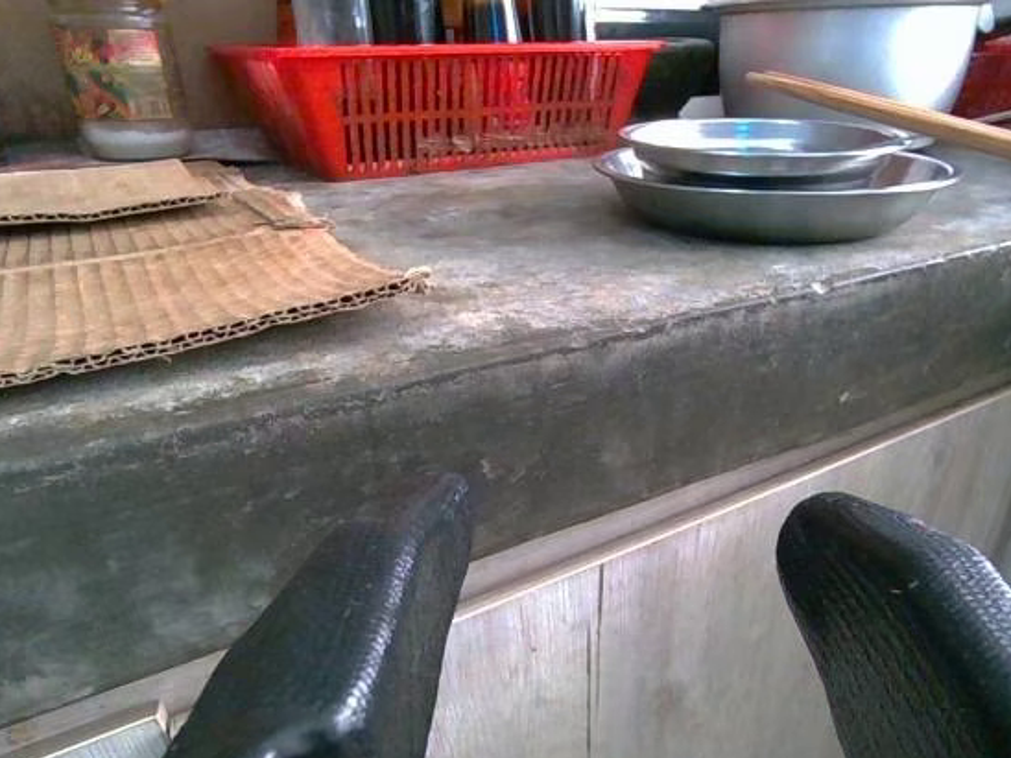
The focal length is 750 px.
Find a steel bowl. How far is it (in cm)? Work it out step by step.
Location: (762, 213)
Edge pixels: (618, 194), (928, 200)
Apparent span = √((928 − 618)² + (200 − 194)²) = 310 px
Physical span ≈ 15.0 cm
Distance = focal length × physical span / apparent span = 750 × 15.0 / 310 = 36.3 cm
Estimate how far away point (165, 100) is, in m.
0.559
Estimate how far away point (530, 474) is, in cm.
26.2
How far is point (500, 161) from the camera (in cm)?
58.3
